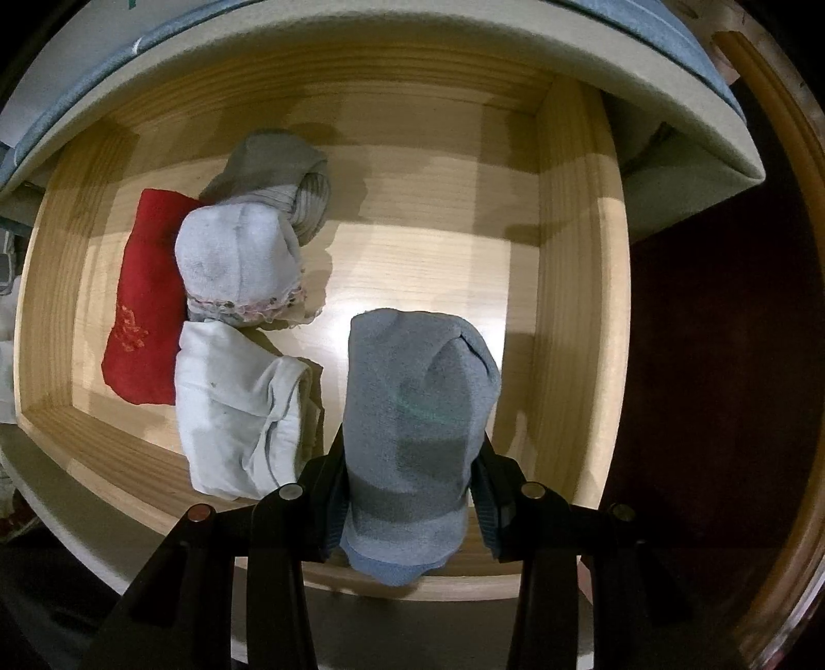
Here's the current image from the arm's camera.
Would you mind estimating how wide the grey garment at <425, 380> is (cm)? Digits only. 3.9
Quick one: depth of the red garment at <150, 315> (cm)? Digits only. 12.3
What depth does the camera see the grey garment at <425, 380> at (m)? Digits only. 0.087
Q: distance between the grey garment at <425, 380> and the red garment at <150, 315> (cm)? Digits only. 14.6
